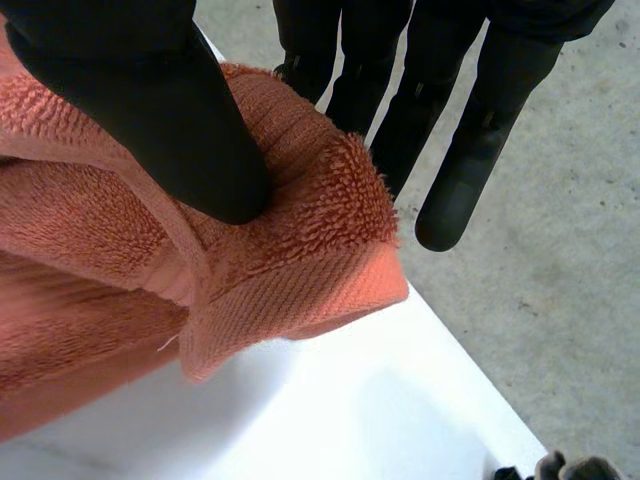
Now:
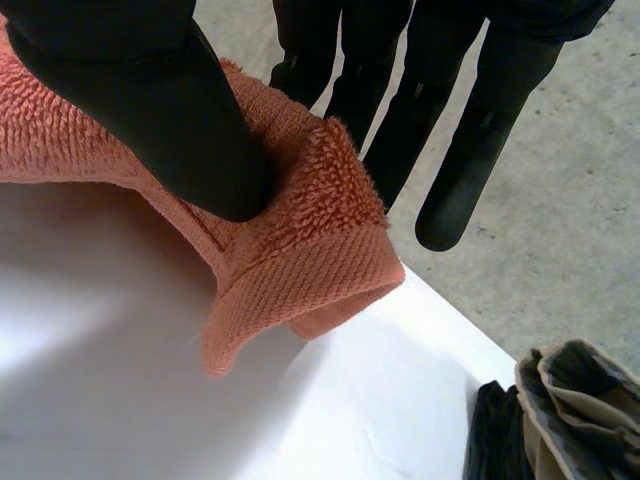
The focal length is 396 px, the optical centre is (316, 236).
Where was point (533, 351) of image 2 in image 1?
[557, 453]
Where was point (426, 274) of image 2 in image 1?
[462, 336]
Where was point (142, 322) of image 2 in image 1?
[219, 373]
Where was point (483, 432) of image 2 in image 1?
out of view
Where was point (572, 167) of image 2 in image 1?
[629, 263]
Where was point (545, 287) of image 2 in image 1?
[581, 375]
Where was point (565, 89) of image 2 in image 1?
[634, 187]
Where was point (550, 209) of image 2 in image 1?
[599, 300]
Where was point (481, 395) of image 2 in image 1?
[498, 478]
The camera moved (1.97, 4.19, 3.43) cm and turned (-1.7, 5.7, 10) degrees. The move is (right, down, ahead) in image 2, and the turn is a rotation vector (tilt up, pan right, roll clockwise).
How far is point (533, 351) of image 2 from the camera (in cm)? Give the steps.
In image 1: (557, 453)
Lens distortion: small
Corrected for the turn = (557, 453) rotated by (1.7, -5.7, -10) degrees = (533, 388)
Parallax in y = 388 − 351 = 37 px
Pixels from centre = 388 − 236 = 152 px
Depth = (focal length × move down − pixels from centre × move ahead) ÷ parallax = (396 × 4.19 − 152 × 3.43) ÷ 37 = (1659.24 − 521.36) ÷ 37 = 1137.88 ÷ 37 = 30.8 cm
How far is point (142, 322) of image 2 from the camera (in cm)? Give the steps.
In image 1: (219, 373)
Lens distortion: small
Corrected for the turn = (219, 373) rotated by (1.7, -5.7, -10) degrees = (203, 382)
Parallax in x = 203 − 142 = 61 px
Pixels from centre = 203 − 316 = -113 px
Depth = (focal length × move right − pixels from centre × move ahead) ÷ parallax = (396 × 1.97 − (-113) × 3.43) ÷ 61 = (780.12 − (-387.59)) ÷ 61 = 1167.71 ÷ 61 = 19.1 cm
